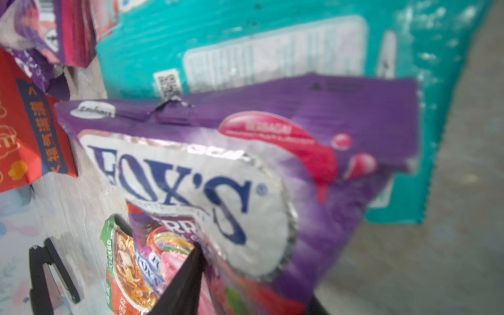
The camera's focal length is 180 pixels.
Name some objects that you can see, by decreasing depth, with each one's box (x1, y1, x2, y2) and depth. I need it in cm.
purple snack wrapper: [6, 49, 70, 100], 14.7 cm
teal plastic package: [92, 0, 491, 224], 6.9 cm

